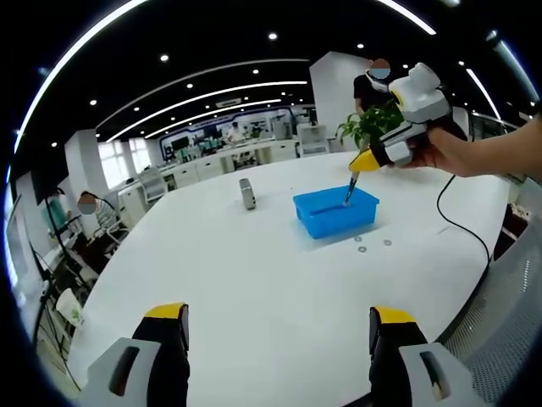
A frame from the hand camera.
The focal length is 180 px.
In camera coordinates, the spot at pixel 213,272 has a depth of 0.301 m.
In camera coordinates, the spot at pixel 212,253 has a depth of 0.353 m.
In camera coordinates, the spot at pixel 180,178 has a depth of 2.372 m.
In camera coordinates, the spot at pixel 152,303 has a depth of 0.235 m.
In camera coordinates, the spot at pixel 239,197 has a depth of 0.621 m.
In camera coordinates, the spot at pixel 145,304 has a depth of 0.232 m.
